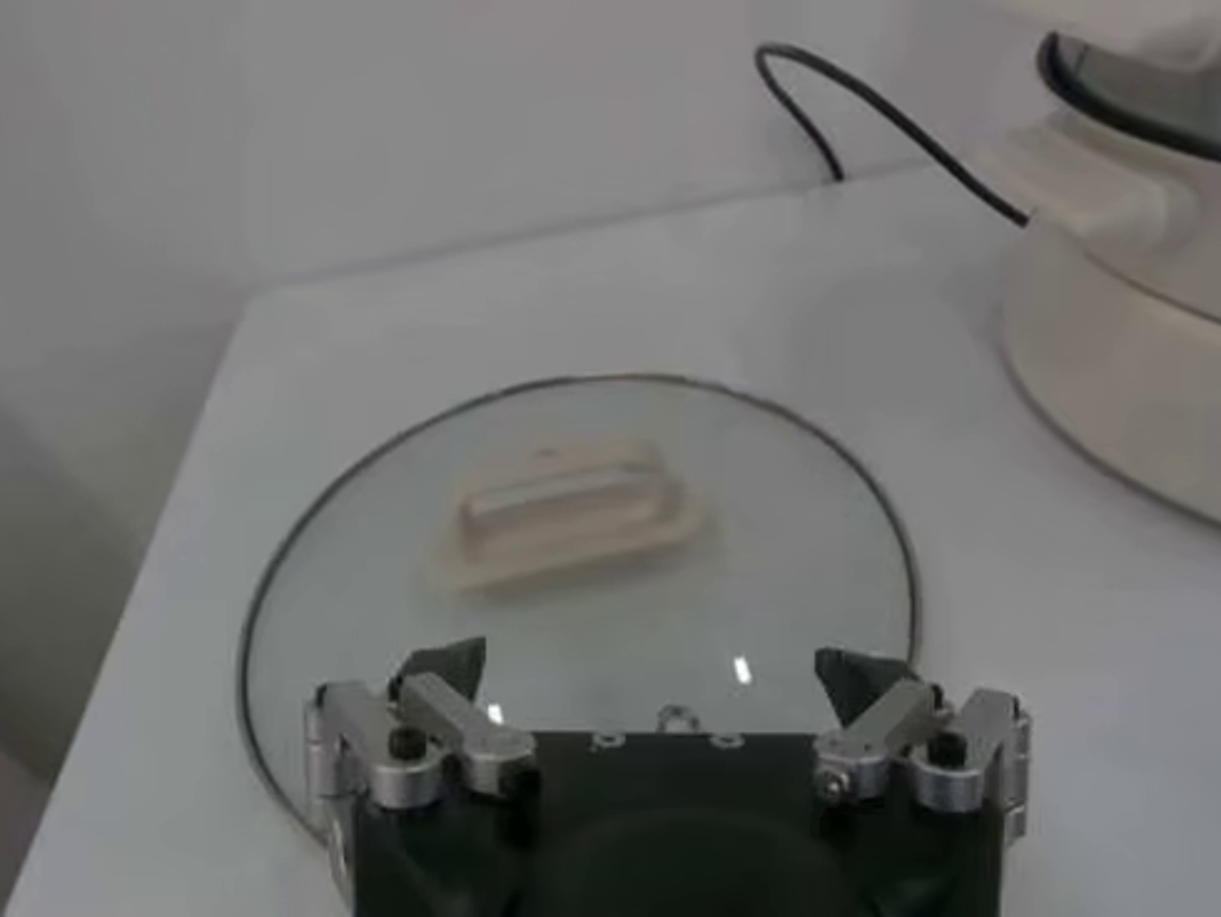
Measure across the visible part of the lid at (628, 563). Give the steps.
Actual size ≈ 28.1 cm
Endpoints: (247, 620), (897, 524)
Size in pixels = √((897 - 247)² + (620 - 524)²) = 657 px
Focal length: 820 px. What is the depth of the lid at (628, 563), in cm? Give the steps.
Depth = focal length · actual size / size in pixels = 820 · 28.1 / 657 = 35.1 cm
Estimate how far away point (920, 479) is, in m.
0.373
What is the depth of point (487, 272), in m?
0.575
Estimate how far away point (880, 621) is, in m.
0.312
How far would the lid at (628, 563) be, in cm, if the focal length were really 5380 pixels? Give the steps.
Depth = focal length · actual size / size in pixels = 5380 · 28.1 / 657 = 230.1 cm
